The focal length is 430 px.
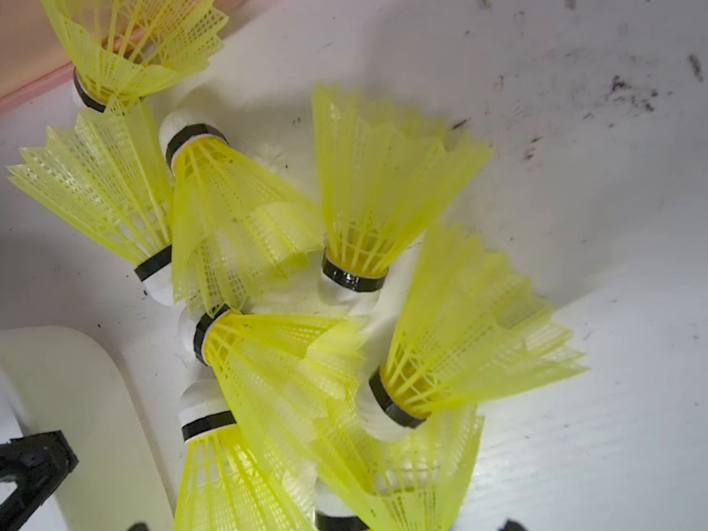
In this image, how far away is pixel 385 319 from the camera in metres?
0.187

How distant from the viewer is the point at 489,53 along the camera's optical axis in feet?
0.577

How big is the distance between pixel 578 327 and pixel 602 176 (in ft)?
0.172

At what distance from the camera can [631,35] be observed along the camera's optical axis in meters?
0.167

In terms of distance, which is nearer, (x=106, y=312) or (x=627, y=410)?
(x=627, y=410)

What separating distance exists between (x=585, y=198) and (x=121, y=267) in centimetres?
20.9

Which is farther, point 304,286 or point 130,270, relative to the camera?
point 130,270

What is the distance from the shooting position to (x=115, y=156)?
16.7 cm

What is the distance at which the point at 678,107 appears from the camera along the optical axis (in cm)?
16.5

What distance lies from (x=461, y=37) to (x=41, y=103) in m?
0.206

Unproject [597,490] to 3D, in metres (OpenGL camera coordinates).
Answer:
(0.095, -0.083, -0.175)

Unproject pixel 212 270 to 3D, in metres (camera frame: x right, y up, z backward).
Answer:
(-0.060, -0.002, -0.178)

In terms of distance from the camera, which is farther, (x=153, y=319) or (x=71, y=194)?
(x=153, y=319)

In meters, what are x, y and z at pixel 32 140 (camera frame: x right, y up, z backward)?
(-0.169, 0.061, -0.219)

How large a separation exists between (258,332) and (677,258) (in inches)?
6.10

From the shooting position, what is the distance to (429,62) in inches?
7.09

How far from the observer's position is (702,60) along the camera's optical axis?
0.163 m

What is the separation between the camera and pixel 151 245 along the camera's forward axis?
0.179m

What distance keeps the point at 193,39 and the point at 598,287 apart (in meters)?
0.184

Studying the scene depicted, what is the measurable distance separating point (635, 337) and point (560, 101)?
86 millimetres

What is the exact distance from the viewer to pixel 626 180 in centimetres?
16.9
